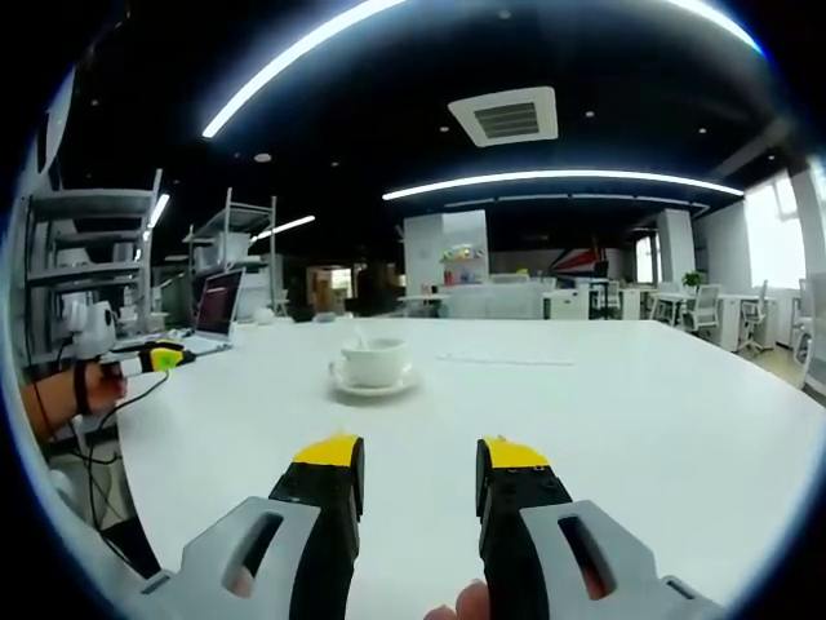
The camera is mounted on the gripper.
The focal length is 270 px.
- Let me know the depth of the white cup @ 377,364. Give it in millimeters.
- 362 millimeters
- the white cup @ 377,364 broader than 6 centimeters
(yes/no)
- yes
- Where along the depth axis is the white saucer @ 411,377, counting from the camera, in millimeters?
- 422 millimeters
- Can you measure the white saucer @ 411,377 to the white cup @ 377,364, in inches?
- 3 inches
